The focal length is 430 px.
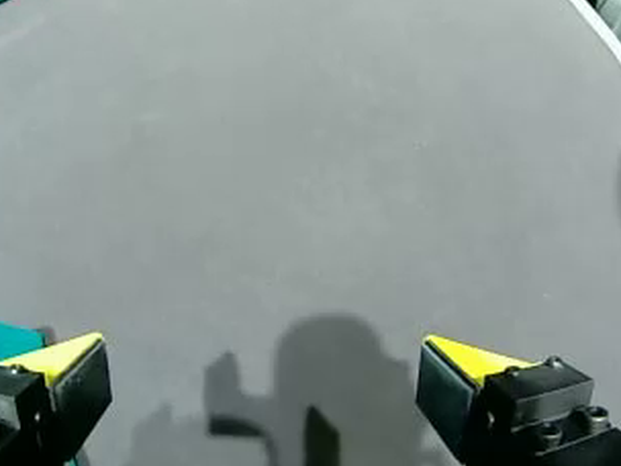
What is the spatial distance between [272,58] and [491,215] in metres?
0.22

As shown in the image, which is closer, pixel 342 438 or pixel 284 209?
pixel 342 438

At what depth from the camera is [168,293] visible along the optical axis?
278 mm

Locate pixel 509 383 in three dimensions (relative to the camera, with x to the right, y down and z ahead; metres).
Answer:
(0.040, 0.031, 0.077)

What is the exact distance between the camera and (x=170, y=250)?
0.942ft

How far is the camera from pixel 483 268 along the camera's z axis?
0.29 metres

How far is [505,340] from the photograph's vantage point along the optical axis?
0.912 feet

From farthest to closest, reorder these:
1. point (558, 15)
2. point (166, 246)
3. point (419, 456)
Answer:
1. point (558, 15)
2. point (166, 246)
3. point (419, 456)

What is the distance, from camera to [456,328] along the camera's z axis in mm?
280

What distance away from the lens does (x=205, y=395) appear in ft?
0.85

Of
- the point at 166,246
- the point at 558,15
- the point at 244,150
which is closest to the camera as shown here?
the point at 166,246

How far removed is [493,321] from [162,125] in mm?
288

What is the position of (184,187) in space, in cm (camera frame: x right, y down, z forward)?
(-9.1, -3.2, 30.3)

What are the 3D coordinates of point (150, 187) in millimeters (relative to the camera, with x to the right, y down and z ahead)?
(-118, -32, 301)

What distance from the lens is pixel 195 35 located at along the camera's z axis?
348mm

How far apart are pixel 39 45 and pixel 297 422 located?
410mm

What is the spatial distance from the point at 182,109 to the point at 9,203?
0.546 feet

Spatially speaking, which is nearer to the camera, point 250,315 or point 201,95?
point 250,315

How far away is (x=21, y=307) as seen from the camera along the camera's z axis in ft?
0.87

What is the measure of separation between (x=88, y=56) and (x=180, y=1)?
0.344 feet

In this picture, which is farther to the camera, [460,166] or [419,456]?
[460,166]

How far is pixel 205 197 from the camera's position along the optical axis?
11.84 inches

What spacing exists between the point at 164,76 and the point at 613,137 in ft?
1.39
